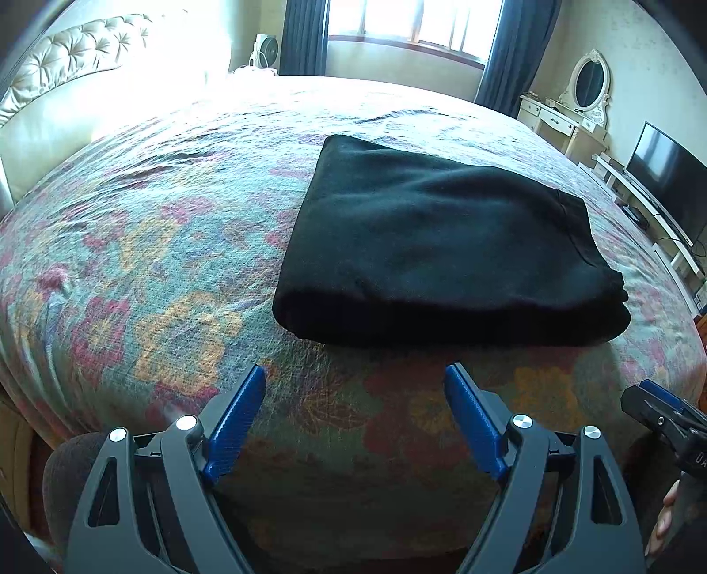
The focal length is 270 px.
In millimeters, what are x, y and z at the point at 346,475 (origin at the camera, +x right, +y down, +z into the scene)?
(-3, 79, 99)

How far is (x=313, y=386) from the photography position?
0.124m

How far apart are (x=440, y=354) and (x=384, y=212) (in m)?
0.098

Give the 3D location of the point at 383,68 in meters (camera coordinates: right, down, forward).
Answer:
(0.341, -2.644, 2.323)

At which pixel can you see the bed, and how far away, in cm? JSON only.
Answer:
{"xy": [133, 247], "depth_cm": 17.8}

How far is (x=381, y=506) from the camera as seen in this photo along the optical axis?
9.1 cm

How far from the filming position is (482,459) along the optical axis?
0.068 meters

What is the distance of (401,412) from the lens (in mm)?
121

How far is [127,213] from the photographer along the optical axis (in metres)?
0.213

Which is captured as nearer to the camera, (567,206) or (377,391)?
(377,391)

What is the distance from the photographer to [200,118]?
469 mm

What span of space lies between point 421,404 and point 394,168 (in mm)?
201

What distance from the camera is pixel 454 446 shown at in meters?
0.111

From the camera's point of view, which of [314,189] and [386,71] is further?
[386,71]

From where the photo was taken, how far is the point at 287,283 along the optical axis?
125 mm

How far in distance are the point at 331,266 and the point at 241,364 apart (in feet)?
0.225

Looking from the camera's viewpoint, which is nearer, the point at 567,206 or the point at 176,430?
the point at 176,430

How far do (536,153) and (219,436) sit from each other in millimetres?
961
